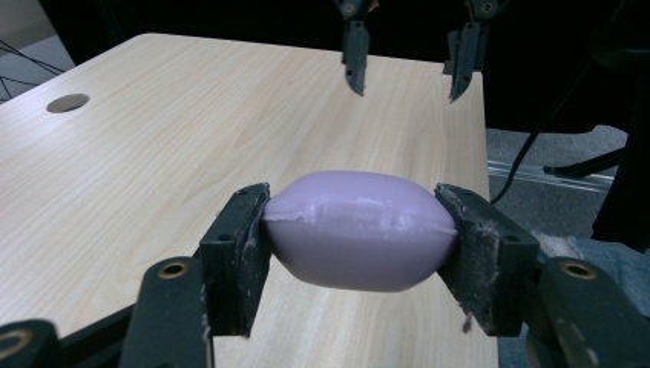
[request] how much further back is the surface at (480, 180) compared to the surface at (223, 345)
(1) 0.112 metres
(2) 0.185 metres
[reply] (1) 0.112 metres
[request] hey which is further back, the lilac soap seen at (361, 229) or the surface at (204, 25)
(1) the lilac soap seen at (361, 229)
(2) the surface at (204, 25)
[reply] (2) the surface at (204, 25)
[request] how far away is the surface at (111, 137) from the camera in this shot
(1) 0.371 metres
(2) 0.250 metres
(3) 0.169 metres
[reply] (1) 0.371 metres
[request] Check whether the distance from the camera to the surface at (190, 75) exceeds 0.24 metres.
(1) Yes
(2) No
[reply] (1) Yes
